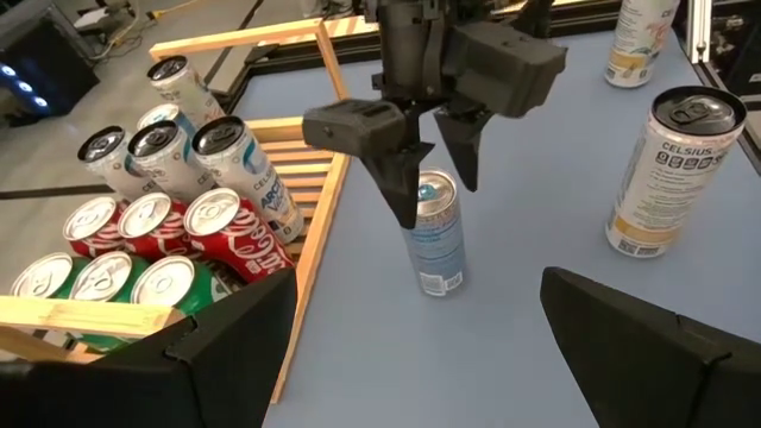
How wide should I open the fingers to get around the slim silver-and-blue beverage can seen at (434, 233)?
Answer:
My estimate is 4.8 cm.
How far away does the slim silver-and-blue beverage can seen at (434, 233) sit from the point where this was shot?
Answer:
Around 30.2 cm.
